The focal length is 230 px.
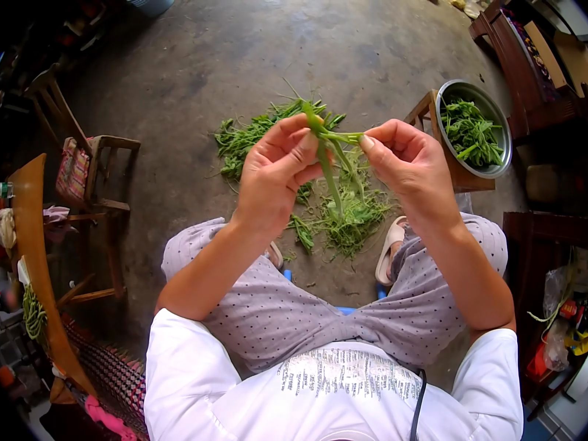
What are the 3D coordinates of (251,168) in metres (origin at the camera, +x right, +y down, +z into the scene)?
(-0.041, -0.049, 0.210)

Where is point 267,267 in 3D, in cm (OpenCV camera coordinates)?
(-5.9, 10.2, 48.7)

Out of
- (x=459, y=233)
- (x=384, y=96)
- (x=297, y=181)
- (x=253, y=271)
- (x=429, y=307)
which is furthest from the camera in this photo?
(x=384, y=96)

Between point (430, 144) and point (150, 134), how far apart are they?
1078 millimetres

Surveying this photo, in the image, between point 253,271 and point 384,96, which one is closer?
point 253,271

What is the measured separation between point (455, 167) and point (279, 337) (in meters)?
0.564

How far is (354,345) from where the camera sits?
1.224 feet

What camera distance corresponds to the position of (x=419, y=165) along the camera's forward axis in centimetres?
16.5

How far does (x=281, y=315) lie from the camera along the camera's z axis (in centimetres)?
42.3

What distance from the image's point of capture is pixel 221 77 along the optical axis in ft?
2.591

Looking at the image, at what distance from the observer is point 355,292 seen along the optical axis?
2.591ft

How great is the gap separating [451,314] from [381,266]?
0.444m

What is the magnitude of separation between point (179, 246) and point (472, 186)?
26.85 inches

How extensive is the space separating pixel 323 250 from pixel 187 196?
1.874ft

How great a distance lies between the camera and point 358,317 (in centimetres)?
42.6

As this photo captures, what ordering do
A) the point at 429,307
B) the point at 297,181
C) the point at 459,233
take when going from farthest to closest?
the point at 429,307, the point at 297,181, the point at 459,233

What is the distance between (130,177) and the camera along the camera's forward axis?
0.839m

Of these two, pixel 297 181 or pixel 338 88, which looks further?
pixel 338 88

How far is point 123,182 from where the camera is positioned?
0.841 metres

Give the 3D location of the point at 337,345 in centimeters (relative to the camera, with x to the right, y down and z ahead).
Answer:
(8.0, 23.9, 38.1)

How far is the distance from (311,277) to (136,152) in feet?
3.133

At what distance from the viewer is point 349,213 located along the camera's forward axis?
736 millimetres
